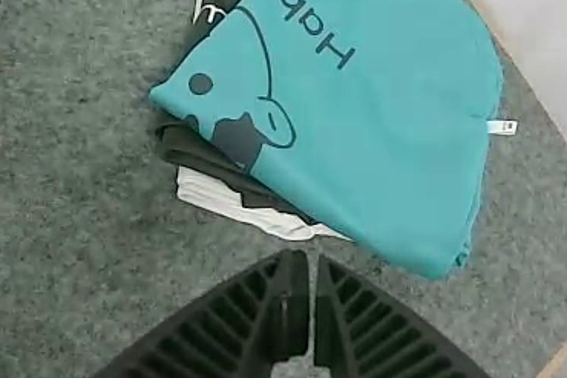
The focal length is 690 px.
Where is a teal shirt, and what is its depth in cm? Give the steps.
Pixel: (363, 81)
Edges: (242, 2), (480, 178)
Apparent span = sqrt((480 - 242)^2 + (178 - 2)^2) = 296 px
True span ≈ 13.9 cm
Depth = focal length * true span / apparent span = 690 * 13.9 / 296 = 32.4 cm
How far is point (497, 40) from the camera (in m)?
0.53
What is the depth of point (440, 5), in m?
0.37
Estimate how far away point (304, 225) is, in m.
0.33
